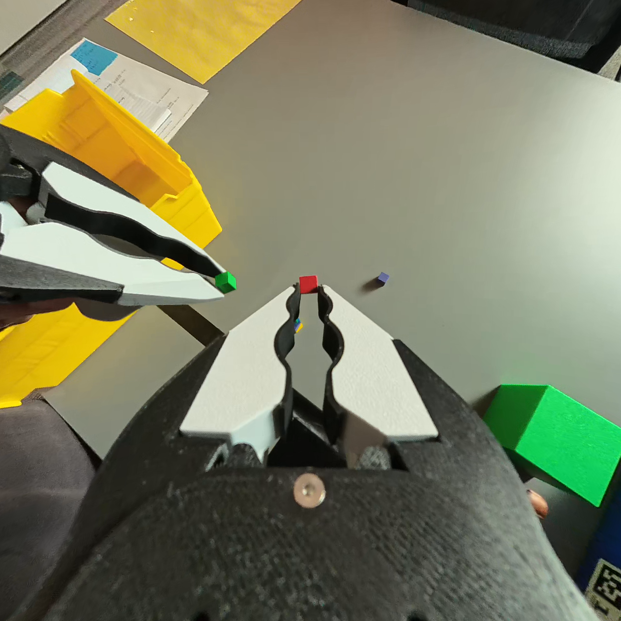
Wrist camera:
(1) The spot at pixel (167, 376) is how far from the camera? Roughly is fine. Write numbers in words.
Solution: Twenty-nine centimetres.
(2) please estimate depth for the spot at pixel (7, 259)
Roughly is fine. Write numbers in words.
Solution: Ten centimetres.
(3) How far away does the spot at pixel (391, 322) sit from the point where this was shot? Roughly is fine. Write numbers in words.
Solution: Twenty-nine centimetres.
